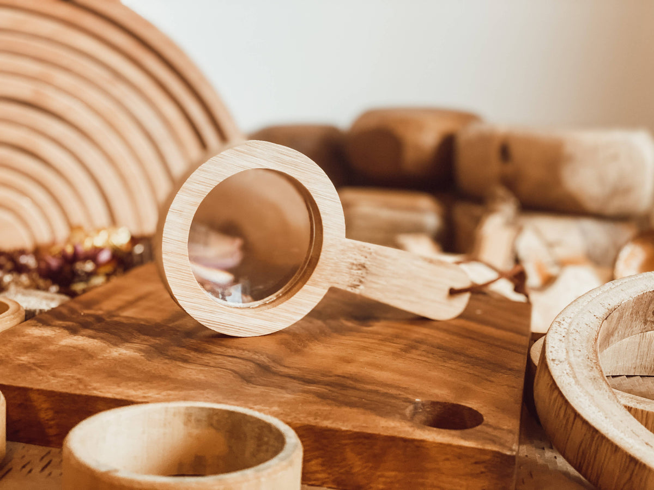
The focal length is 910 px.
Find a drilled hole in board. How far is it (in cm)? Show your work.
Location: (443, 415)
Edge pixels: (406, 410), (483, 419)
Span in pixels = √((483 − 406)² + (419 − 410)²) = 78 px
True span ≈ 2.8 cm
Distance from the camera = focal length × true span / span in pixels = 910 × 2.8 / 78 = 32.7 cm
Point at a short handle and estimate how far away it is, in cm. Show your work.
Location: (403, 279)
Edge pixels: (341, 262), (468, 298)
Span in pixels = √((468 − 341)² + (298 − 262)²) = 132 px
True span ≈ 5.8 cm
Distance from the camera = focal length × true span / span in pixels = 910 × 5.8 / 132 = 40.0 cm
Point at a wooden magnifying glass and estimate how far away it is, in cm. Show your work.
Location: (283, 248)
Edge pixels: (160, 219), (468, 295)
Span in pixels = √((468 − 160)² + (295 − 219)²) = 317 px
True span ≈ 13.7 cm
Distance from the camera = focal length × true span / span in pixels = 910 × 13.7 / 317 = 39.3 cm
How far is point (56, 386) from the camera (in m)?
0.325
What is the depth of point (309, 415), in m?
0.316
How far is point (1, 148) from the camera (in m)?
0.625
